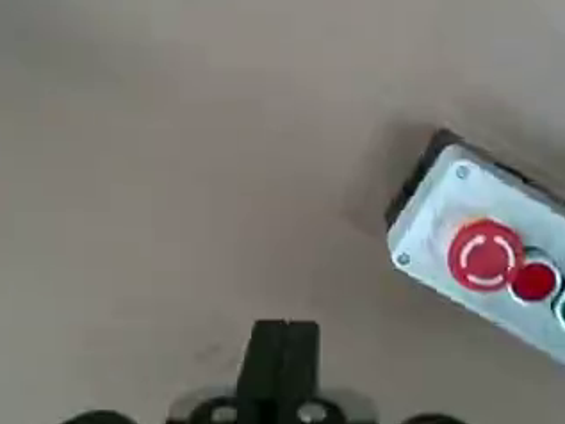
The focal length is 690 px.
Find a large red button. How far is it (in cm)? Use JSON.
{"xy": [487, 250], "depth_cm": 34.9}
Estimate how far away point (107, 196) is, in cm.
43.6
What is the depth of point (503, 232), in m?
0.35
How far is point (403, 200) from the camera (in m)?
0.42
